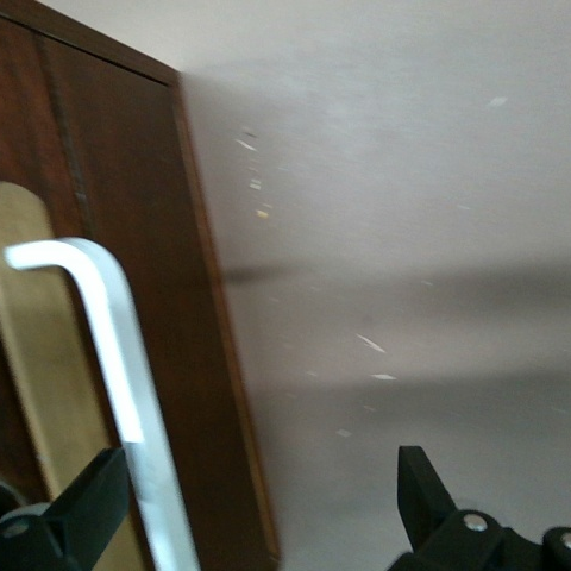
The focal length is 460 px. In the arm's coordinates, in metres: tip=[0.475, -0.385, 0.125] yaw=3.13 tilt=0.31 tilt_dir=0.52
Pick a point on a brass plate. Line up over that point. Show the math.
Brass plate: pixel (20, 346)
Going straight down, the gripper lands at: (332, 338)
Gap right in the picture: about -0.066 m
Gap up in the picture: about 0.052 m
Picture right, in the arm's axes = (cos(yaw), sin(yaw)) = (cos(3.13), sin(3.13)) = (-1.000, 0.012)
Picture up, in the arm's axes = (-sin(yaw), cos(yaw)) = (-0.012, -1.000)
Move = gap right * picture right + gap up * picture up = -0.066 * (-1.000, 0.012) + 0.052 * (-0.012, -1.000) = (0.065, -0.053) m
New position = tip + move = (0.475, -0.385) + (0.065, -0.053) = (0.540, -0.438) m
Length of the move = sqrt(0.065^2 + (-0.053)^2) = 0.084 m
Lined up already (within 0.02 m)? 0.084 >= 0.02, so no
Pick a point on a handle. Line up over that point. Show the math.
Handle: pixel (110, 321)
Going straight down, the gripper lands at: (332, 338)
Gap right in the picture: about -0.043 m
Gap up in the picture: about 0.058 m
Picture right, in the arm's axes = (cos(yaw), sin(yaw)) = (cos(3.13), sin(3.13)) = (-1.000, 0.012)
Picture up, in the arm's axes = (-sin(yaw), cos(yaw)) = (-0.012, -1.000)
Move = gap right * picture right + gap up * picture up = -0.043 * (-1.000, 0.012) + 0.058 * (-0.012, -1.000) = (0.042, -0.059) m
New position = tip + move = (0.475, -0.385) + (0.042, -0.059) = (0.517, -0.444) m
Length of the move = sqrt(0.042^2 + (-0.059)^2) = 0.072 m
Lined up already (within 0.02 m)? 0.072 >= 0.02, so no
